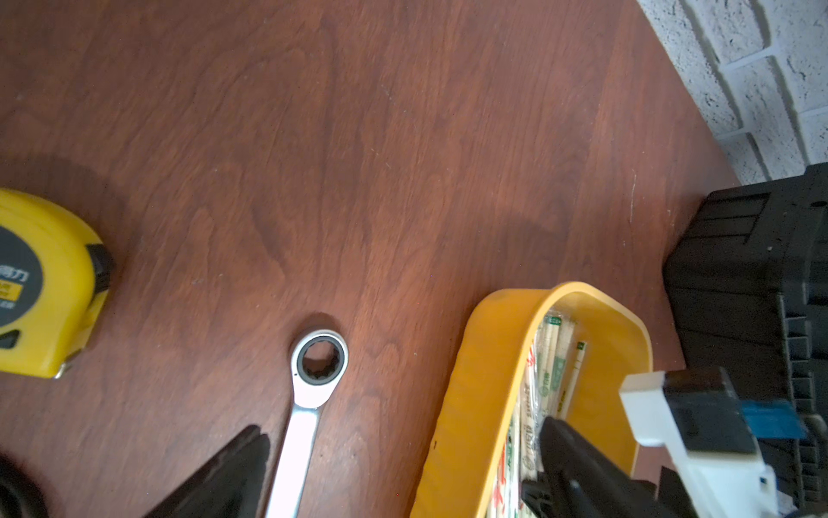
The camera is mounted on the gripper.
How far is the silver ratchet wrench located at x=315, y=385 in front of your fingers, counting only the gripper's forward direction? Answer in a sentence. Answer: The gripper's remaining advance to be level with the silver ratchet wrench located at x=315, y=385 is 0.049 metres.
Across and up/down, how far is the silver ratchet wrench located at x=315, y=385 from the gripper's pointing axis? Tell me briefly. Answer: Shift 0.051 metres left and 0.038 metres down.
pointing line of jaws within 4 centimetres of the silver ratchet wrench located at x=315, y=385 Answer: no
